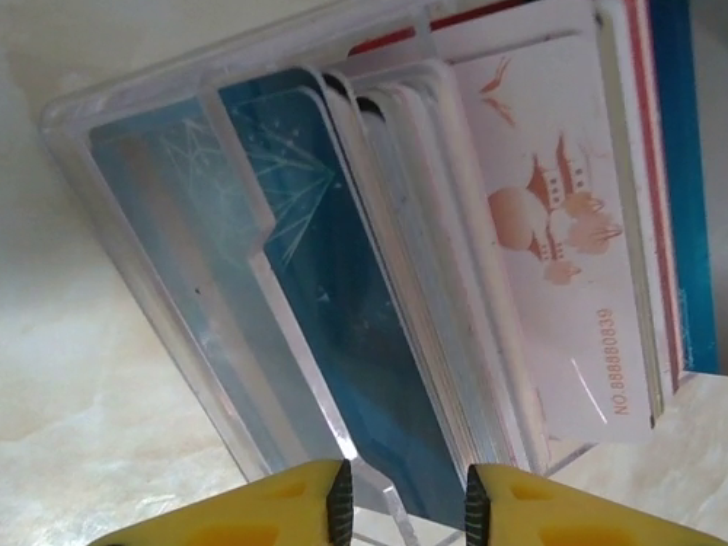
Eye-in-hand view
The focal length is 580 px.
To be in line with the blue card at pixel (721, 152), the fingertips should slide 2.4 inches to the right.
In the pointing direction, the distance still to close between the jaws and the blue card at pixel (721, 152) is 1.7 inches.
